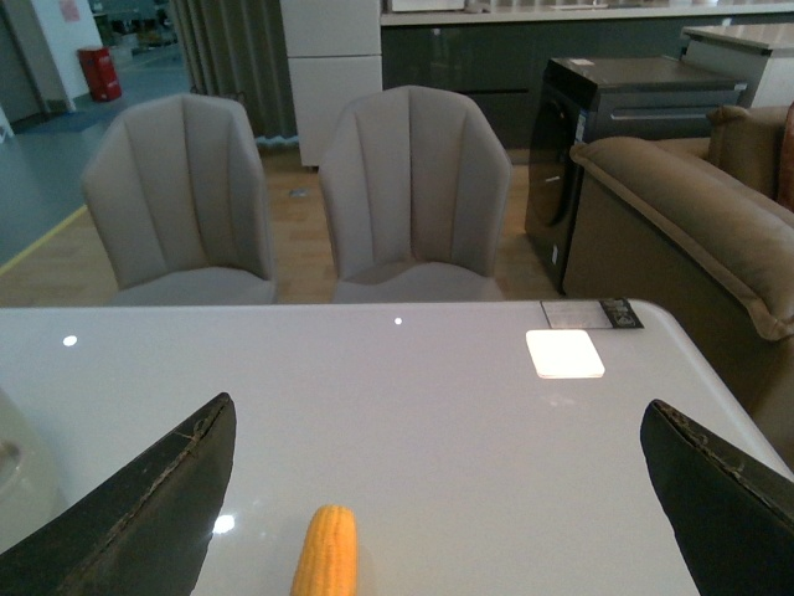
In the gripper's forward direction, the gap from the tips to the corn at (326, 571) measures 0.14 m.
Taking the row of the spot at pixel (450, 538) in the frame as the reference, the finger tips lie above it.
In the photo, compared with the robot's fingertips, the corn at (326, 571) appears lower.
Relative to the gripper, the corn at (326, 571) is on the left.
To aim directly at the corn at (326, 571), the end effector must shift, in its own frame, down.
